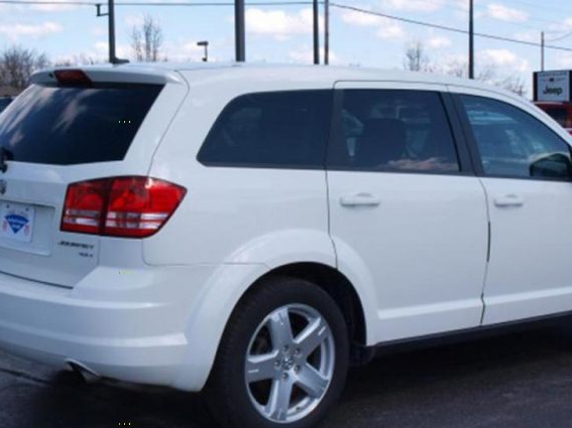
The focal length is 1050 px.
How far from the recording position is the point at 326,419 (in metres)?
5.50

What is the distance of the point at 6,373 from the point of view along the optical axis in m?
6.41

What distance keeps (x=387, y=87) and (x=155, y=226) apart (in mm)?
1766

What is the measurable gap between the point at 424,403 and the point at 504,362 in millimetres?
1183

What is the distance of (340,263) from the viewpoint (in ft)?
17.0

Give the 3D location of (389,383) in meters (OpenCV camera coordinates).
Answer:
(0.62, 1.01, 6.25)

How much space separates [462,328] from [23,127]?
2592mm

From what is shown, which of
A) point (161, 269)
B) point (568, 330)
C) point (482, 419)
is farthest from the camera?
point (568, 330)

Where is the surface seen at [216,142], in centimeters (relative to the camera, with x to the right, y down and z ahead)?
(-32, -33, 492)

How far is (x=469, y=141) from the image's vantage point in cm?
597

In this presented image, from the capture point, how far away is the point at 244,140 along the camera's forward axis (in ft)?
16.6

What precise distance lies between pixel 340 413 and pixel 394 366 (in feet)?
3.67

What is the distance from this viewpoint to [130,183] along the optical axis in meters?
4.62

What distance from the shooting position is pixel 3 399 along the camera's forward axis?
5.84 m

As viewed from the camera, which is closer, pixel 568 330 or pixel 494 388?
pixel 494 388

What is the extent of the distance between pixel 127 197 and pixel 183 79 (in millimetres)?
689

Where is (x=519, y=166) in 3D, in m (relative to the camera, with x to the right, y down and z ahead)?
(1.38, -0.28, 6.19)

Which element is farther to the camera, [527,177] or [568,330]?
[568,330]

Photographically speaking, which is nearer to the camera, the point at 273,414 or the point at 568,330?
the point at 273,414

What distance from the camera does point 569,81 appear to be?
45.1 meters

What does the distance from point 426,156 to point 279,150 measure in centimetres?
99

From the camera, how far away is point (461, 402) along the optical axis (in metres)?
5.83

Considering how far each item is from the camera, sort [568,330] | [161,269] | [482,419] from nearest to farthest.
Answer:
[161,269], [482,419], [568,330]
